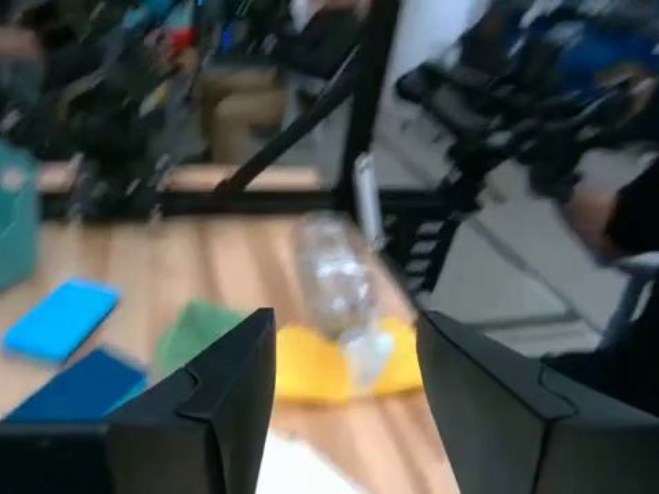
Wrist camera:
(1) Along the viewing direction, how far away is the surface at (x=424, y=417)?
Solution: about 0.43 m
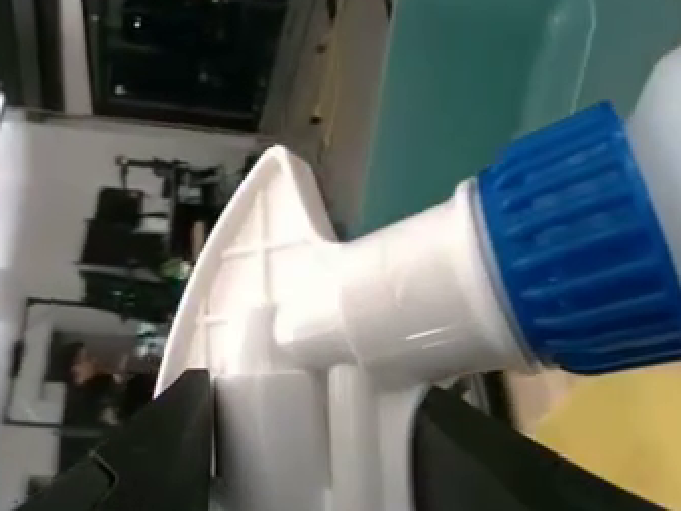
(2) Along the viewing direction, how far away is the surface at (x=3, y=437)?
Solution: about 3.63 m
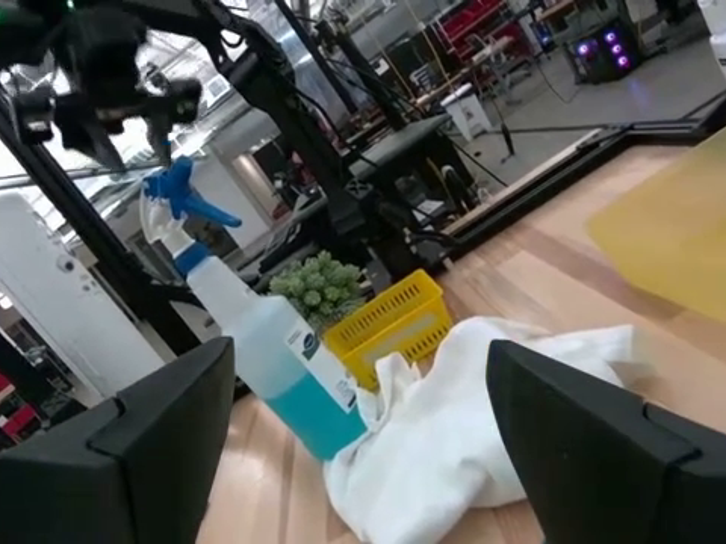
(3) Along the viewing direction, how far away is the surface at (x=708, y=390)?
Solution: about 0.32 m
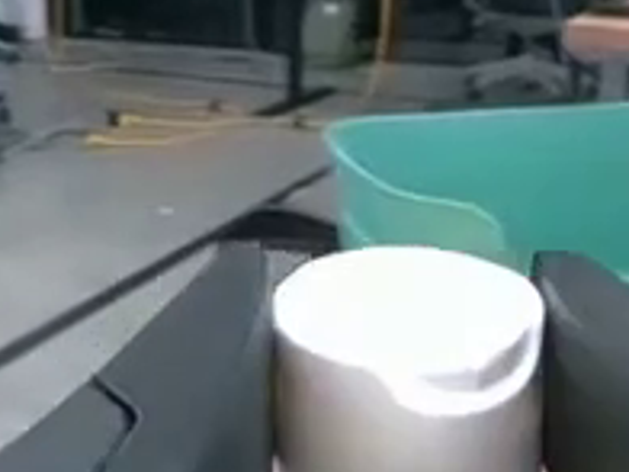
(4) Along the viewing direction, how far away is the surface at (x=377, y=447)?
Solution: about 0.10 m
